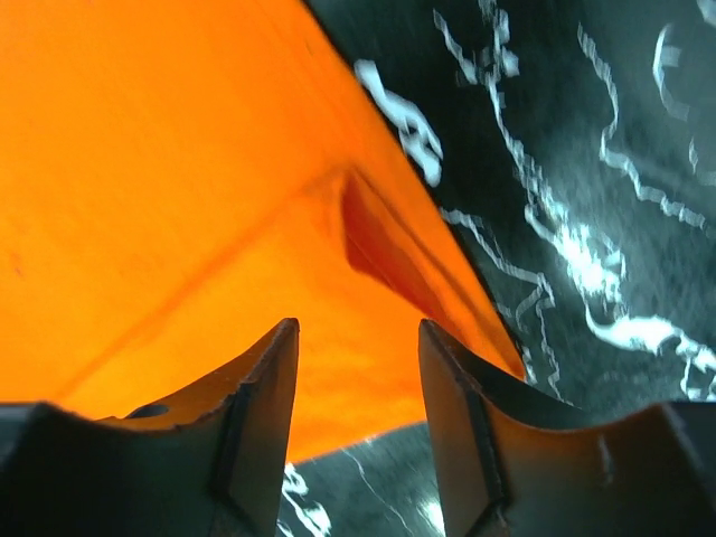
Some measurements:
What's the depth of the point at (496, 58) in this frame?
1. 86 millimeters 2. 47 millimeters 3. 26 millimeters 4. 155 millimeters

4.

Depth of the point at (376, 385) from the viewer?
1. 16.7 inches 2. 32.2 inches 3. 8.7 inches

3.

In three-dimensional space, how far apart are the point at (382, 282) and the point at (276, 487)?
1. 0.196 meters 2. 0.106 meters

2.

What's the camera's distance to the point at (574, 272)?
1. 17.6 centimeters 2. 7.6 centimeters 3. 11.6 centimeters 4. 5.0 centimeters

1.

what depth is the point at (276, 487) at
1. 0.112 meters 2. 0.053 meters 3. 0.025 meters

1.

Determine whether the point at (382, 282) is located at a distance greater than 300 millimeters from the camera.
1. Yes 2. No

2.

